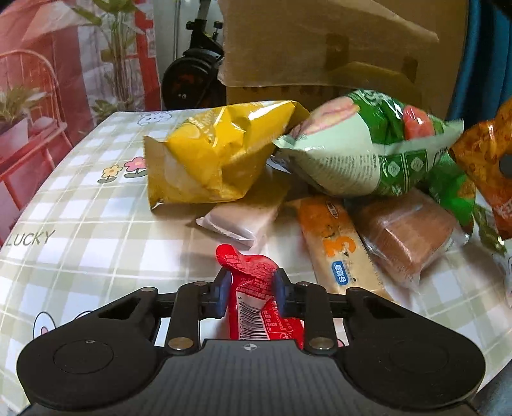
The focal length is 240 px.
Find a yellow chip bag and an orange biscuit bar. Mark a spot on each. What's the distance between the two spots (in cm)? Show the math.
Yellow chip bag: at (218, 154), depth ≈ 15.9 cm
Orange biscuit bar: at (339, 246), depth ≈ 17.2 cm
Gap in the image plane ≈ 11.0 cm
Depth gap = 17.2 - 15.9 = 1.3 cm
Distance = √(gap in the image plane² + depth gap²) = √(11.0² + 1.3²) = 11.1 cm
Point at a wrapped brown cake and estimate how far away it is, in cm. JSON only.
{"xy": [410, 234], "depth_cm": 16.6}
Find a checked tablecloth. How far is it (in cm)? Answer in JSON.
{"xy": [80, 224], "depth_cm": 21.9}
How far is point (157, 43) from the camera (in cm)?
117.3
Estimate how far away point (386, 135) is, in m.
0.16
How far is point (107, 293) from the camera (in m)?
0.17
